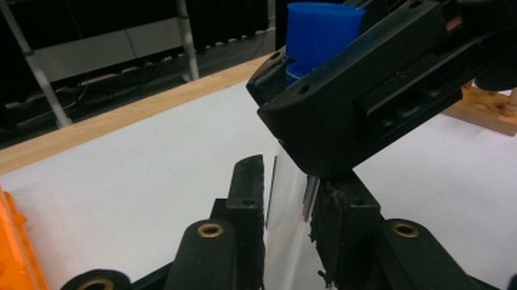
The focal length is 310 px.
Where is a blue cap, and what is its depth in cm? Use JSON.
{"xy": [323, 25], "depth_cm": 6.3}
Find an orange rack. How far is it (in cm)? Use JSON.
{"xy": [2, 287], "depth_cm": 17.6}
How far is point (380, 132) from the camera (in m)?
0.061
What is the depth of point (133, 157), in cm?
34.4
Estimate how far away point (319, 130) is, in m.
0.062
